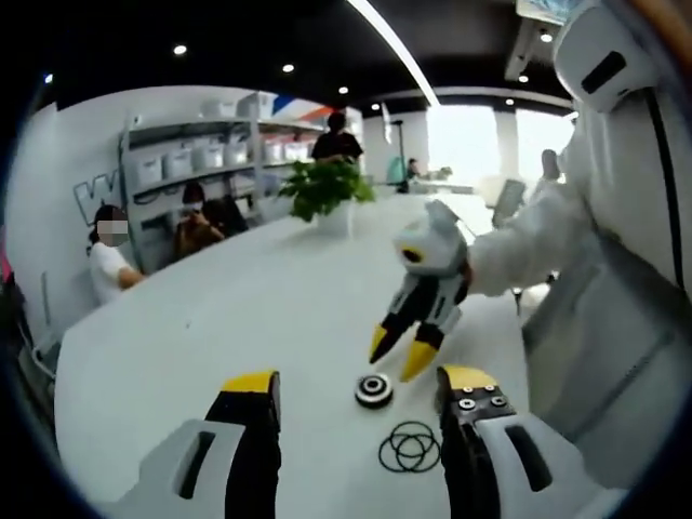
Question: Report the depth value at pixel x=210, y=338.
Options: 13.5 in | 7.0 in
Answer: 13.5 in

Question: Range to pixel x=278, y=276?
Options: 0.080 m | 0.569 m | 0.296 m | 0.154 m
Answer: 0.569 m

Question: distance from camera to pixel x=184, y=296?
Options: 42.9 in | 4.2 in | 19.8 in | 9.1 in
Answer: 19.8 in

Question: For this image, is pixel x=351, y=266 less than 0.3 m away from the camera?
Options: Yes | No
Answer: No

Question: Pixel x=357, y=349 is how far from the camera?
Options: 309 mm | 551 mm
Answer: 309 mm

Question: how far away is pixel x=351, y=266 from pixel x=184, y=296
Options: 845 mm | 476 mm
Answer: 476 mm

